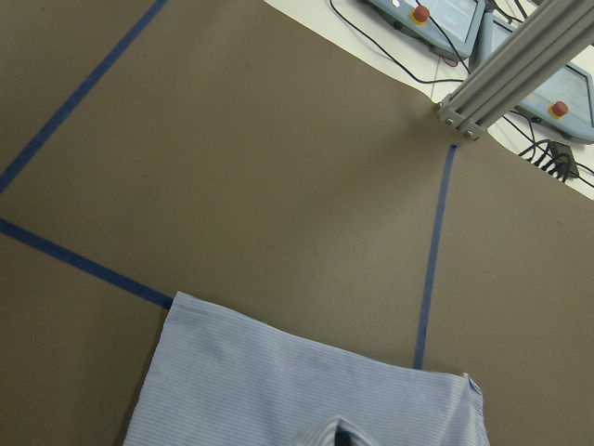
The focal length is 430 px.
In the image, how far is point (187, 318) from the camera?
0.354m

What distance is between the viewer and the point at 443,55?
0.841 metres

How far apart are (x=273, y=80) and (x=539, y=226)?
0.400 meters

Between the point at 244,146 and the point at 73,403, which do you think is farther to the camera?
the point at 244,146

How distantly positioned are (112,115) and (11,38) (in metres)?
0.119

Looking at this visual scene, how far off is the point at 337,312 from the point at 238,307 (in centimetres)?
9.5

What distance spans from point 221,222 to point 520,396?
357mm

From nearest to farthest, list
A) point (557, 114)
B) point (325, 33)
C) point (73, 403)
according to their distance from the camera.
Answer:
point (73, 403) → point (325, 33) → point (557, 114)

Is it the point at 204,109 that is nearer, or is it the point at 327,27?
the point at 204,109

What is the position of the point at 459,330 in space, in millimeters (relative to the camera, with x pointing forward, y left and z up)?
(456, -172, -111)

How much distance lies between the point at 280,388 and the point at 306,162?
0.780 feet

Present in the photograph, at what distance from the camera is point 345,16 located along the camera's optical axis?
2.576 feet

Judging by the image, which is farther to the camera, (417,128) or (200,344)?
(417,128)

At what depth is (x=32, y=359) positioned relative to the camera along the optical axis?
0.308 meters

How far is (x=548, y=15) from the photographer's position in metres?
0.443

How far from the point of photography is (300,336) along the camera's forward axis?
38.5 cm

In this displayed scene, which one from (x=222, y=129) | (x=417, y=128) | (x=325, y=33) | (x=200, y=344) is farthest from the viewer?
(x=325, y=33)

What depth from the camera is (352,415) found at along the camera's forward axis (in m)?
0.374

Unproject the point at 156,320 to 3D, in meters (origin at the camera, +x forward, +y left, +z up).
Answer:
(0.350, 0.114, -0.077)

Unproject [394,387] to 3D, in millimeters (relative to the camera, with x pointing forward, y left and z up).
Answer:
(399, -90, -150)

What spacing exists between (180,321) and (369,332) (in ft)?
0.582

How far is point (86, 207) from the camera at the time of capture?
0.367 meters

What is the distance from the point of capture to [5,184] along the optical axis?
1.148 feet
